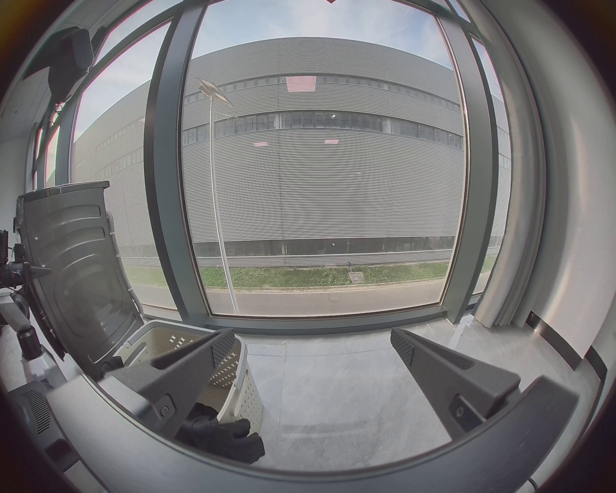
**Question:** So is the spot at (154, 236) further from the camera than 0.33 m, would you say? (yes/no)
**Answer:** Yes.

**Question:** So is the spot at (385, 336) further from the camera than 0.36 m, would you say? (yes/no)
**Answer:** Yes.

**Question:** So is the spot at (308, 159) further from the camera than 1 m, would you say? (yes/no)
**Answer:** No.

**Question:** So is the spot at (297, 333) further from the camera than 0.4 m, would you say? (yes/no)
**Answer:** Yes.

**Question:** So is the spot at (355, 311) further from the camera than 1.3 m, would you say? (yes/no)
**Answer:** No.

